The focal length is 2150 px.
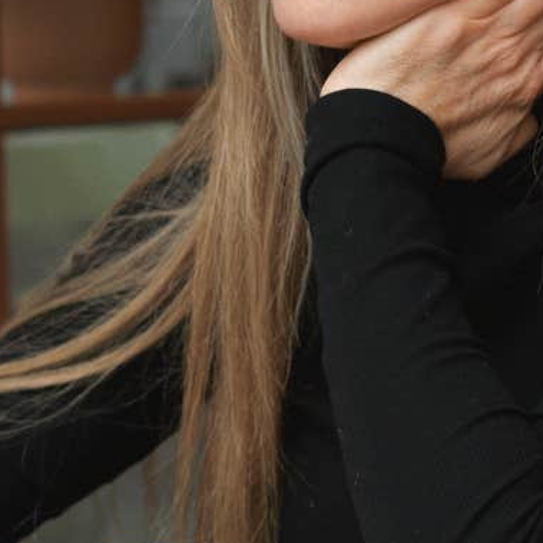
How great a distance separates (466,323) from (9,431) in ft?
1.32

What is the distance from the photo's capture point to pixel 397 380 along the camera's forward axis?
1101 millimetres

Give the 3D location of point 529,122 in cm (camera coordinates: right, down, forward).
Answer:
(16, -9, 133)

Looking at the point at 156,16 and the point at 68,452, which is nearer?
the point at 68,452

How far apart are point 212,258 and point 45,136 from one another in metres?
1.02

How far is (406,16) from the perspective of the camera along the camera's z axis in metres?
1.26

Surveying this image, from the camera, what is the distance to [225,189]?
1.41 meters

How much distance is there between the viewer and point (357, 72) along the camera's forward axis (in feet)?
4.13

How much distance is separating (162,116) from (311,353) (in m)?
1.15

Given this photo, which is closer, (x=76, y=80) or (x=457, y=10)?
(x=457, y=10)

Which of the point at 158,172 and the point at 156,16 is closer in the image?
the point at 158,172

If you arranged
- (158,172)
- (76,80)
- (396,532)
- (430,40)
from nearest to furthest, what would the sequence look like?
1. (396,532)
2. (430,40)
3. (158,172)
4. (76,80)

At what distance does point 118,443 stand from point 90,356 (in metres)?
0.07

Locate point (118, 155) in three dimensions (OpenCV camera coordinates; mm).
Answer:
(-177, -134, 2480)

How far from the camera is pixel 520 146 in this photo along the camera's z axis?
4.37ft

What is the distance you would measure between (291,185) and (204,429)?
0.60 ft

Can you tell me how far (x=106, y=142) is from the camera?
8.09 ft

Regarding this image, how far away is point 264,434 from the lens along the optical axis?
1360mm

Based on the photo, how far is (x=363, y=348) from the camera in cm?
112

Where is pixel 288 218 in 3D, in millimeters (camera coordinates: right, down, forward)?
(11, -34, 1393)

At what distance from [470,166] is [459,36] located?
8 cm

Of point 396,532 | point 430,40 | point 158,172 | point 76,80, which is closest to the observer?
point 396,532

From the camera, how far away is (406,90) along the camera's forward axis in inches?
49.5
